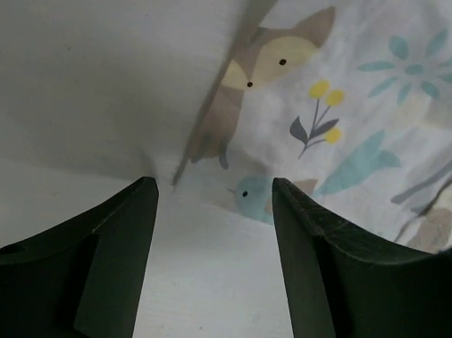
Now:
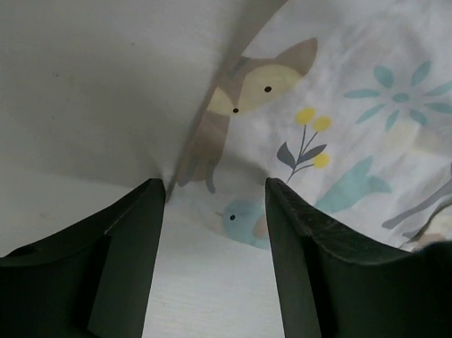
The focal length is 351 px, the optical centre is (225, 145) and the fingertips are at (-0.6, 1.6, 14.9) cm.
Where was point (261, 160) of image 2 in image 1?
[274, 136]
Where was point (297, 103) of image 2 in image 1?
[312, 76]
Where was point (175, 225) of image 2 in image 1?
[186, 203]
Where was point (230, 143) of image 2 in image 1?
[243, 117]
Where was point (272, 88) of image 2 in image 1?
[286, 61]
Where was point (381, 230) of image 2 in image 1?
[390, 206]
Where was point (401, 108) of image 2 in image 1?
[413, 81]
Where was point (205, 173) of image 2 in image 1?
[218, 149]
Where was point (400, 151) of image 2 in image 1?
[411, 124]
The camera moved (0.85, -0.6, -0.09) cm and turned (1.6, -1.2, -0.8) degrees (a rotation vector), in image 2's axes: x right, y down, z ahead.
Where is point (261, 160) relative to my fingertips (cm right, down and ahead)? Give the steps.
Same point in image 1: (274, 136)
Lens distortion: small
Without the rotation = (274, 136) rotated by (-1.6, 1.2, 0.8) degrees = (282, 147)
Parallax in x = 282 - 261 = 21 px
Pixels from centre = 282 - 225 = 57 px
Depth = (focal length × move right - pixels from centre × move ahead) / parallax = (351 × 0.85 - 57 × (-0.09)) / 21 = (298.35 - (-5.13)) / 21 = 303.48 / 21 = 14.5 cm
Right of the camera = (x - centre x) × depth / focal length = (261 - 225) × 14.5 / 351 = 1.5 cm
Down from the camera = (y - centre y) × depth / focal length = (160 - 145) × 14.5 / 351 = 0.6 cm
From the fingertips = (right, down, depth) - fingertips = (1.5, 0.6, 14.5) - (-0.6, 1.6, 14.9) = (2.1, -1.0, -0.4) cm
If I closed now, would that point be between the fingertips? maybe
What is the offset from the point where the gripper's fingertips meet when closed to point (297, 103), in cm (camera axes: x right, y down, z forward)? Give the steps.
Same point in image 1: (312, 76)
Lens distortion: small
Without the rotation = (312, 76) rotated by (-1.6, 1.2, 0.8) degrees = (320, 87)
Parallax in x = 320 - 297 = 23 px
Pixels from centre = 320 - 225 = 95 px
Depth = (focal length × move right - pixels from centre × move ahead) / parallax = (351 × 0.85 - 95 × (-0.09)) / 23 = (298.35 - (-8.55)) / 23 = 306.9 / 23 = 13.3 cm
Right of the camera = (x - centre x) × depth / focal length = (297 - 225) × 13.3 / 351 = 2.7 cm
Down from the camera = (y - centre y) × depth / focal length = (103 - 145) × 13.3 / 351 = -1.6 cm
From the fingertips = (right, down, depth) - fingertips = (2.7, -1.6, 13.3) - (-0.6, 1.6, 14.9) = (3.3, -3.2, -1.6) cm
If I closed now, would that point be between the fingertips? no
